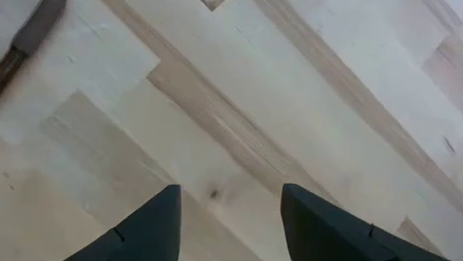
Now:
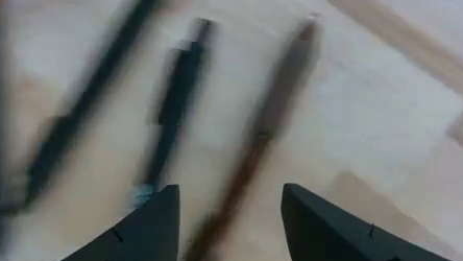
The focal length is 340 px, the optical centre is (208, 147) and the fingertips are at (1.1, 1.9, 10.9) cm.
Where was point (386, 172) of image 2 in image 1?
[106, 96]
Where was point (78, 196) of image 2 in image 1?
out of view
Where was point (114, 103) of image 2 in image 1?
out of view
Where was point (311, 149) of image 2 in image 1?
[56, 72]
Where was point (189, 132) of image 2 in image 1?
out of view
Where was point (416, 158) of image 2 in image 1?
[126, 89]
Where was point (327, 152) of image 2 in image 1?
[68, 76]
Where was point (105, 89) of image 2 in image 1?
out of view
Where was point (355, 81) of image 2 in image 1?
[91, 32]
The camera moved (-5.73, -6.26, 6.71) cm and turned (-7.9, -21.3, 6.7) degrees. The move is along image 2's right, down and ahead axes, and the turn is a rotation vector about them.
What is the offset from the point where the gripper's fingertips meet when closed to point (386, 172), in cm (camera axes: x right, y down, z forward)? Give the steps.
Same point in image 1: (106, 96)
Lens distortion: small
With the camera's turn undone = (106, 96) rotated by (7.9, 21.3, -6.7) degrees = (226, 55)
Shift in x = 226 − 386 = -160 px
Pixels from centre = 226 − 208 = 18 px
Depth = (focal length × move right − pixels from centre × move ahead) / shift = (340 × (-5.73) − 18 × 6.71) / (-160) = (-1948.2 − 120.78) / (-160) = -2068.98 / (-160) = 12.9 cm
Right of the camera = (x − centre x) × depth / focal length = (386 − 208) × 12.9 / 340 = 6.8 cm
Down from the camera = (y − centre y) × depth / focal length = (172 − 147) × 12.9 / 340 = 0.9 cm
From the fingertips = (right, down, depth) − fingertips = (6.8, 0.9, 12.9) − (1.1, 1.9, 10.9) = (5.7, -1.0, 2.0) cm
If I closed now, would that point be between the fingertips? no
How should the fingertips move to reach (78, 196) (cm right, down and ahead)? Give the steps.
Same point in image 1: out of view, so can't triangulate
Depth ≈ 14.4 cm
Right of the camera = (x − centre x) × depth / focal length = (78 − 208) × 14.4 / 340 = -5.5 cm
Down from the camera = (y − centre y) × depth / focal length = (196 − 147) × 14.4 / 340 = 2.1 cm
From the fingertips = (right, down, depth) − fingertips = (-5.5, 2.1, 14.4) − (1.1, 1.9, 10.9) = (-6.6, 0.2, 3.5) cm
If I closed now, would that point be between the fingertips? no
